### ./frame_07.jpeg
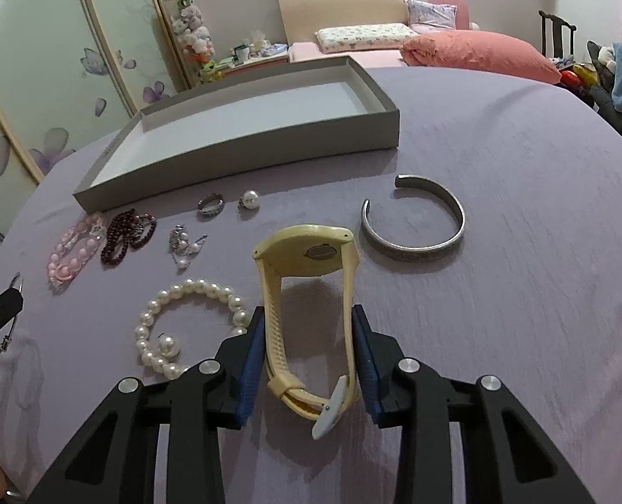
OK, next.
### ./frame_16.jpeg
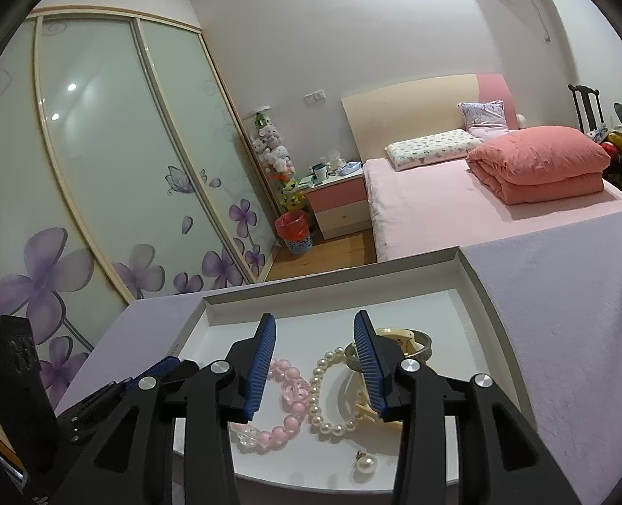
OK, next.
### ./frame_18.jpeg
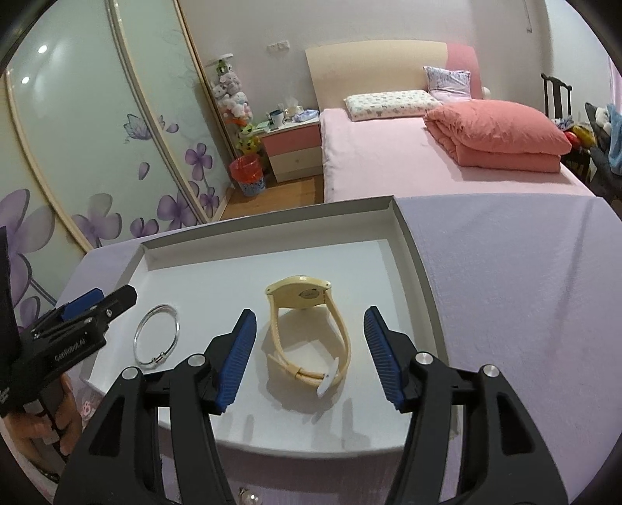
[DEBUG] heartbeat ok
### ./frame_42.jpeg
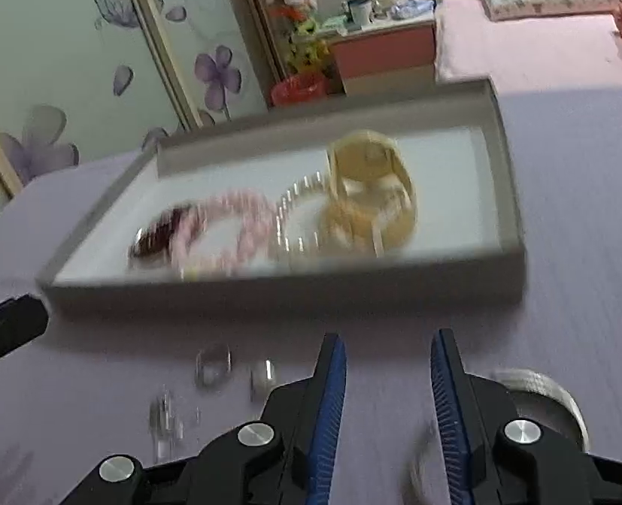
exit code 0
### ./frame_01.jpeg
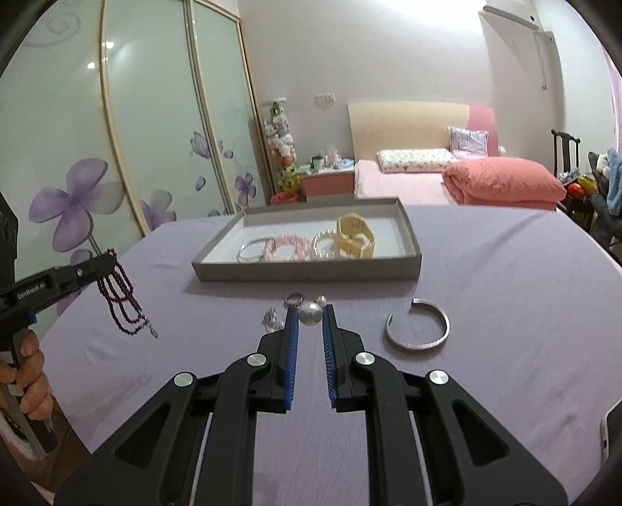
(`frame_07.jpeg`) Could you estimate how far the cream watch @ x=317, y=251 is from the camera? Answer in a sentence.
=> The cream watch @ x=317, y=251 sits about 11.9 cm away.
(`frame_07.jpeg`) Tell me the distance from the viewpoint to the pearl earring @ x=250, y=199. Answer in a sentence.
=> It's 18.7 cm away.
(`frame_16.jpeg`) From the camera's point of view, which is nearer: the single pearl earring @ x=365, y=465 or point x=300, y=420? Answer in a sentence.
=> The single pearl earring @ x=365, y=465 is closest.
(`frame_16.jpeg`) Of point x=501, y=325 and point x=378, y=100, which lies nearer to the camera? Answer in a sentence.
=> Point x=501, y=325 is closer to the camera.
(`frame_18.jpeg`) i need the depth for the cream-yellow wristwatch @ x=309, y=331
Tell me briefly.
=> Estimated at 17.6 cm.
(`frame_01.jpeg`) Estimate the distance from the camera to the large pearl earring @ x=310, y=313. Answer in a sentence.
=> I'd estimate 12.0 cm.
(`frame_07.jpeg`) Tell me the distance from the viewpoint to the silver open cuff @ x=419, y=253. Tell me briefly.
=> About 14.4 cm from the camera.
